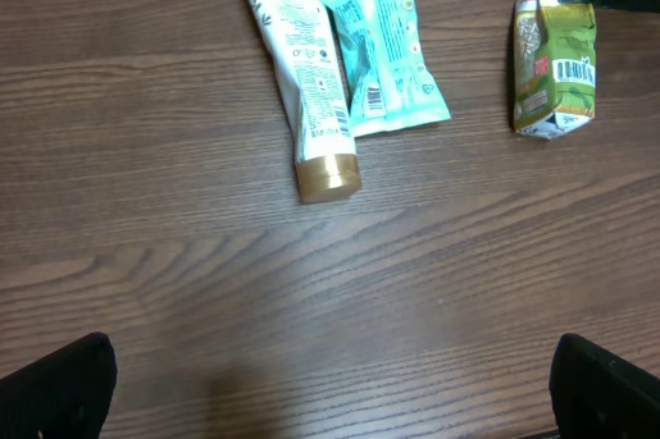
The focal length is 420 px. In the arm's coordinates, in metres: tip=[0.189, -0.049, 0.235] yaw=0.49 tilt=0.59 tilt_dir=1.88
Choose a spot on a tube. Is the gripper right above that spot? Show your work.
Tube: pixel (288, 9)
Going straight down, the gripper lands at: (288, 286)
Error right in the image ≈ -0.005 m
Error up in the image ≈ 0.219 m
Image right, in the arm's axes = (cos(yaw), sin(yaw)) = (cos(0.49), sin(0.49)) = (0.882, 0.471)
Image up, in the arm's axes = (-sin(yaw), cos(yaw)) = (-0.471, 0.882)
Move = error right * image right + error up * image up = -0.005 * (0.882, 0.471) + 0.219 * (-0.471, 0.882) = (-0.108, 0.191) m
Target = tip + move = (0.189, -0.049) + (-0.108, 0.191) = (0.081, 0.142) m
Distance to move = sqrt((-0.108)^2 + 0.191^2) = 0.219 m
Lined up (within 0.02 m)? 0.219 >= 0.02, so no
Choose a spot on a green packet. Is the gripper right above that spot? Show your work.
Green packet: pixel (556, 30)
Going straight down, the gripper lands at: (288, 286)
Error right in the image ≈ 0.214 m
Error up in the image ≈ 0.211 m
Image right, in the arm's axes = (cos(yaw), sin(yaw)) = (cos(0.49), sin(0.49)) = (0.882, 0.471)
Image up, in the arm's axes = (-sin(yaw), cos(yaw)) = (-0.471, 0.882)
Move = error right * image right + error up * image up = 0.214 * (0.882, 0.471) + 0.211 * (-0.471, 0.882) = (0.089, 0.287) m
Target = tip + move = (0.189, -0.049) + (0.089, 0.287) = (0.278, 0.238) m
Distance to move = sqrt(0.089^2 + 0.287^2) = 0.300 m
Lined up (within 0.02 m)? 0.300 >= 0.02, so no
